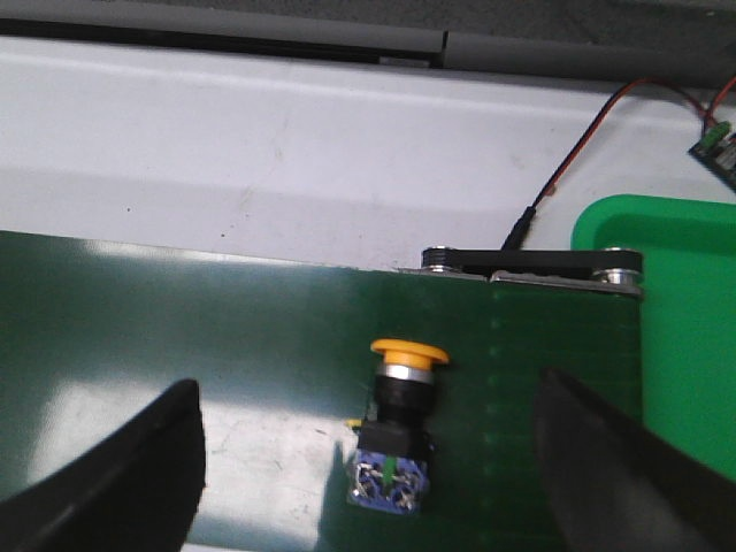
**Question:** How much farther from the viewer is point (593, 236) than point (602, 444)? A rough figure will do. Don't use digits.
**Answer:** ten inches

**Question:** How much farther from the viewer is point (73, 190) than point (541, 452)? A rough figure will do. Don't use digits.
**Answer:** twelve inches

**Question:** How much farther from the viewer is point (477, 75) than point (93, 300)? A rough figure will do. Don't use digits.
**Answer:** five inches

